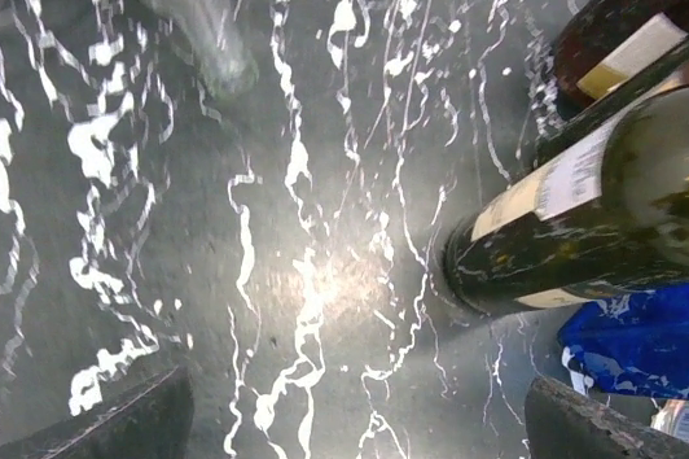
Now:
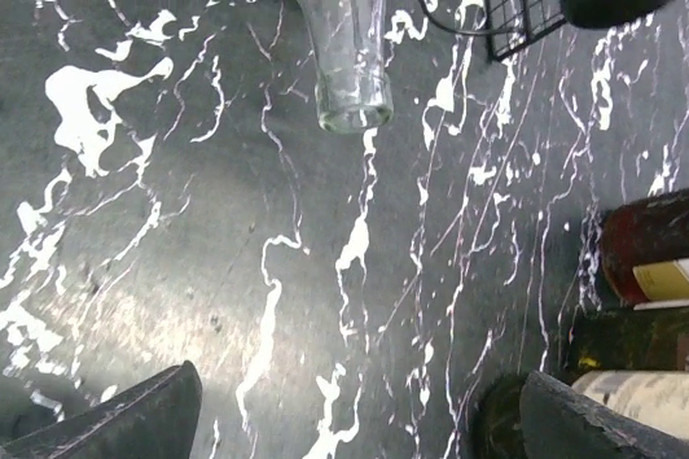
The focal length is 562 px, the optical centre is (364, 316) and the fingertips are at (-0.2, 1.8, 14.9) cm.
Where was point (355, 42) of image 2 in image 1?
[211, 34]
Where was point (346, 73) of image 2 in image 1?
[216, 58]
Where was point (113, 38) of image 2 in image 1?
[94, 98]
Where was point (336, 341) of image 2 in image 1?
[300, 234]
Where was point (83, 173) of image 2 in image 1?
[104, 187]
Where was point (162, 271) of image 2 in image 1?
[166, 225]
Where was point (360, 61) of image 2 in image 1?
[218, 46]
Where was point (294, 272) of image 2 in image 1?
[255, 197]
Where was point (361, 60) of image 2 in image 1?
[218, 45]
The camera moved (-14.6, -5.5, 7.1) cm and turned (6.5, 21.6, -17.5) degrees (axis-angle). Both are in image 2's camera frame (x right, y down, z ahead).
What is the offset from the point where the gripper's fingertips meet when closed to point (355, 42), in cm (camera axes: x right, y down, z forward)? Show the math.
Match in image 1: (211, 34)
Lens distortion: small
With the camera's turn undone = (211, 34) rotated by (-6.5, -21.6, 17.5) degrees = (67, 3)
Parallax in x = 67 - 355 = -288 px
Pixels from centre = 67 - 364 = -297 px
Depth = (focal length * move right - pixels from centre * move ahead) / parallax = (562 * (-14.6) - (-297) * 7.1) / (-288) = (-8205.2 - (-2108.7)) / (-288) = -6096.5 / (-288) = 21.2 cm
Right of the camera = (x - centre x) * depth / focal length = (355 - 364) * 21.2 / 562 = -0.3 cm
Down from the camera = (y - centre y) * depth / focal length = (42 - 316) * 21.2 / 562 = -10.3 cm
From the fingertips = (right, down, depth) - fingertips = (-0.3, -10.3, 21.2) - (-0.2, 1.8, 14.9) = (-0.1, -12.1, 6.3) cm
Would closing now pinch that exact spot? no
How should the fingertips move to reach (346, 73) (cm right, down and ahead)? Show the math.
Match in image 1: (216, 58)
Lens distortion: small
With the camera's turn undone = (216, 58) rotated by (-6.5, -21.6, 17.5) degrees = (63, 28)
Parallax in x = 63 - 346 = -283 px
Pixels from centre = 63 - 364 = -301 px
Depth = (focal length * move right - pixels from centre * move ahead) / parallax = (562 * (-14.6) - (-301) * 7.1) / (-283) = (-8205.2 - (-2137.1)) / (-283) = -6068.1 / (-283) = 21.4 cm
Right of the camera = (x - centre x) * depth / focal length = (346 - 364) * 21.4 / 562 = -0.7 cm
Down from the camera = (y - centre y) * depth / focal length = (73 - 316) * 21.4 / 562 = -9.3 cm
From the fingertips = (right, down, depth) - fingertips = (-0.7, -9.3, 21.4) - (-0.2, 1.8, 14.9) = (-0.5, -11.1, 6.5) cm
Would closing now pinch that exact spot? no
